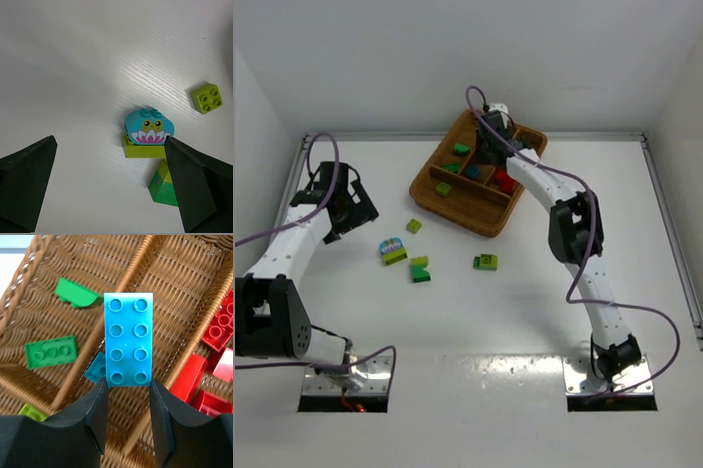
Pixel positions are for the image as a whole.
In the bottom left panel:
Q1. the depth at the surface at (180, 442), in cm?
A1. The depth is 5.0 cm.

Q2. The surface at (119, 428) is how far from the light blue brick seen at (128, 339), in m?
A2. I get 0.143 m.

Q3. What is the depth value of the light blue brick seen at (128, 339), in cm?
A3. 12.8 cm, roughly.

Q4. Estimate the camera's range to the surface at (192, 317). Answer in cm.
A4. 21.2 cm from the camera.

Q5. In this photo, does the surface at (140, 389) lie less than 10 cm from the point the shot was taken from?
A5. no

